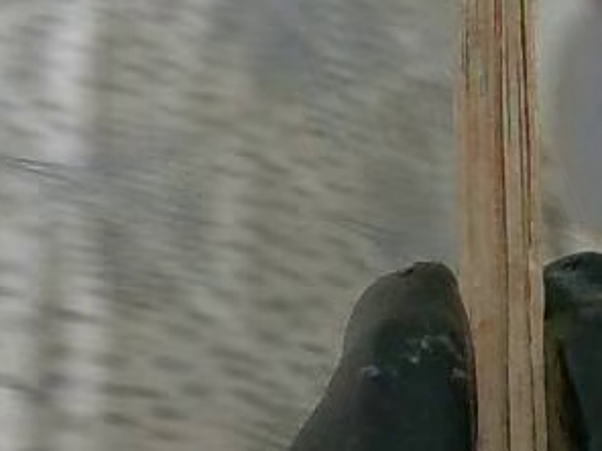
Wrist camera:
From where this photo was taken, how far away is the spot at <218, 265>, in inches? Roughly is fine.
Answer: 15
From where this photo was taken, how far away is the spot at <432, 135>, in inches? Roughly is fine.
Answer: 20
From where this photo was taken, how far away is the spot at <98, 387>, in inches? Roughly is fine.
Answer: 12
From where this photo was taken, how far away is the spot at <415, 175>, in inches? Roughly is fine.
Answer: 19
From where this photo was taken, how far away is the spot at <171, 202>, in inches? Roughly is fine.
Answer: 15
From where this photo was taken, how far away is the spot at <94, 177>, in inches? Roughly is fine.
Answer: 15
